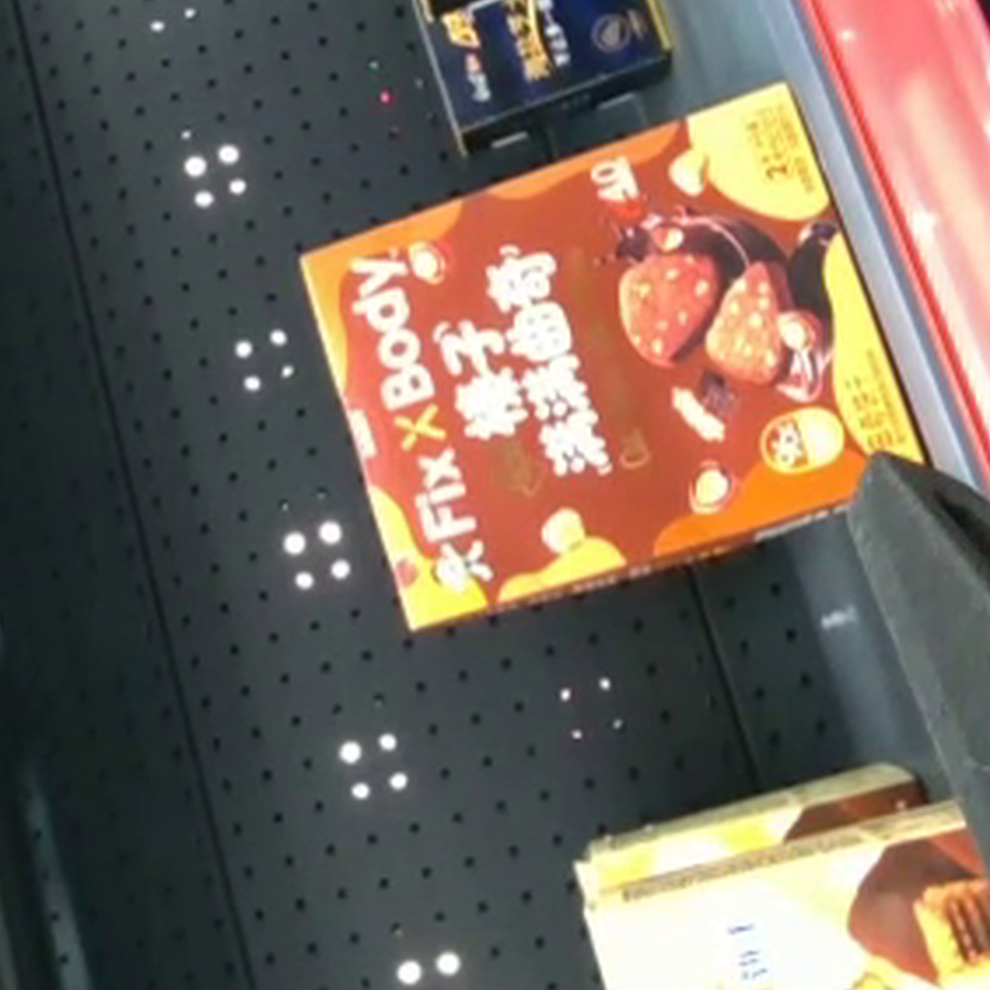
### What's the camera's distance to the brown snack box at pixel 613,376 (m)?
0.371

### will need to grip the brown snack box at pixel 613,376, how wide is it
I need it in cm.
16.7

